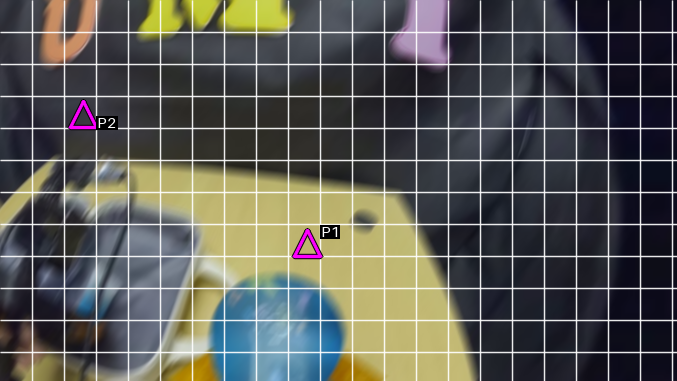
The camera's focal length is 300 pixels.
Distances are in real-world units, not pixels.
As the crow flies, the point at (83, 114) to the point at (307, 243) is 666 mm.
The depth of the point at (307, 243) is 528 mm.
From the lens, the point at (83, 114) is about 535 mm away.
